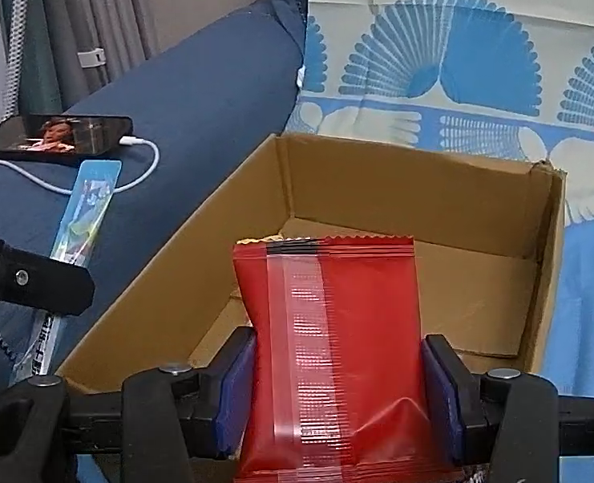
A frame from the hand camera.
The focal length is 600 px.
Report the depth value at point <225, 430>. 4.1 inches
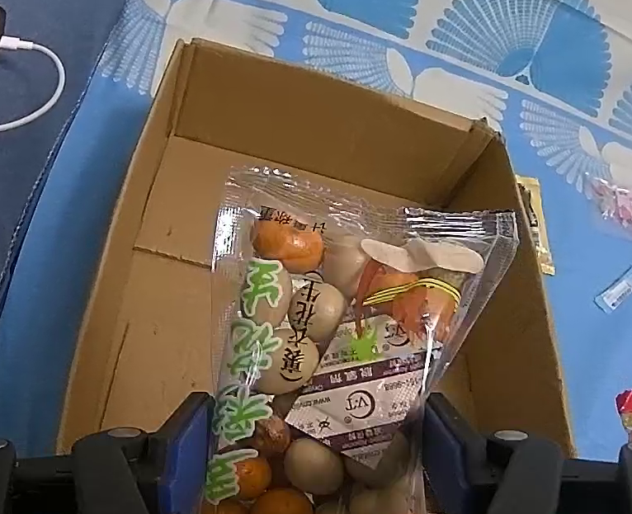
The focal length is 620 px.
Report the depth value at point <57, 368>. 15.3 inches
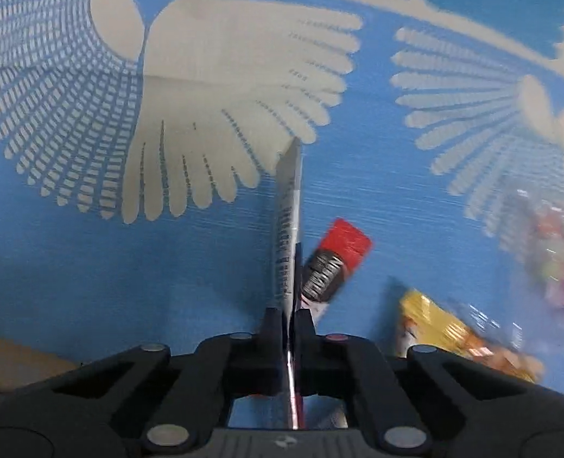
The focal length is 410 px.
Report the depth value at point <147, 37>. 8.4 inches
